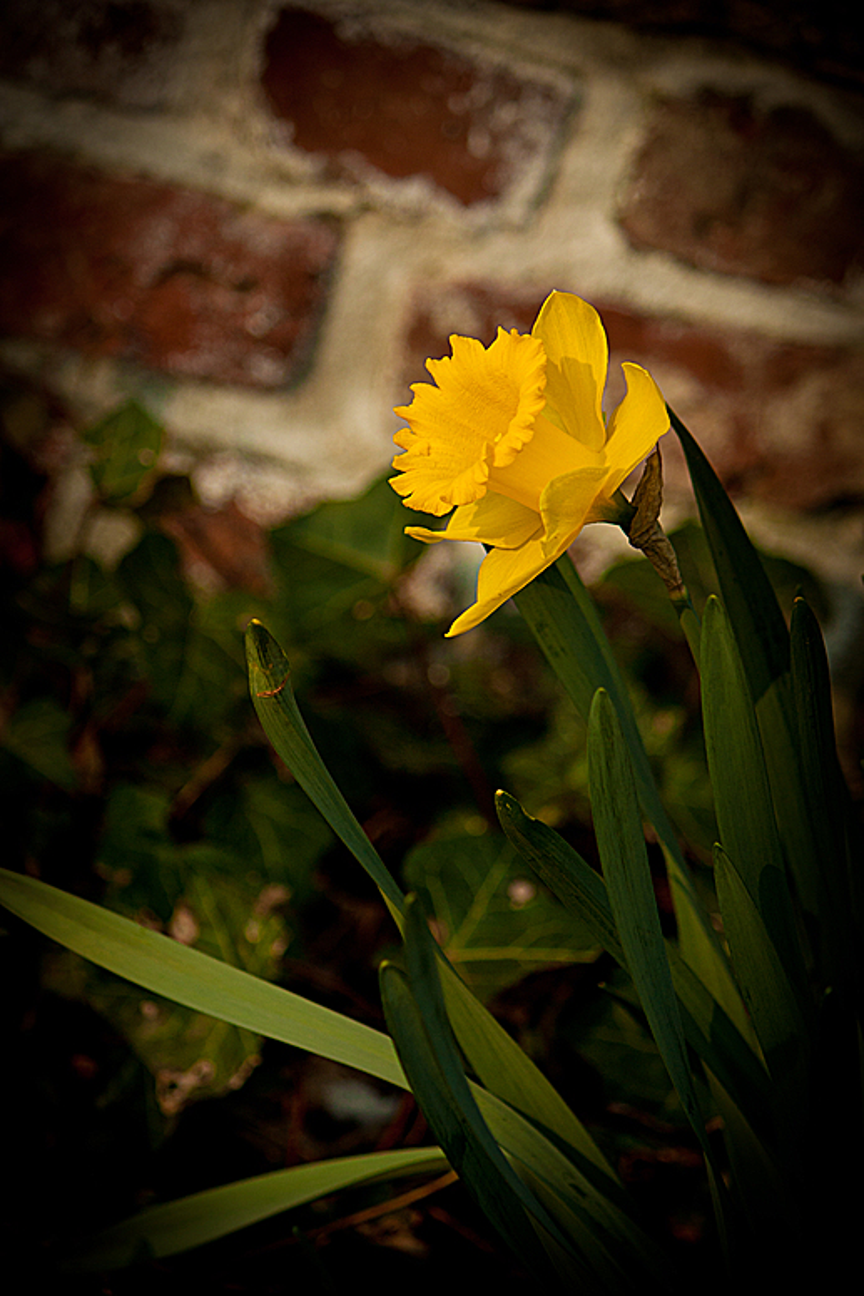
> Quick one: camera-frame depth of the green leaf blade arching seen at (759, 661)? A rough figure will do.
About 27 cm
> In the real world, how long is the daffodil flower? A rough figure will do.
About 8 cm
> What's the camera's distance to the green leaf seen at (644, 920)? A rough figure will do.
About 22 cm
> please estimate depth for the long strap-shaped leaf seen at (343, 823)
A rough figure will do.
About 23 cm
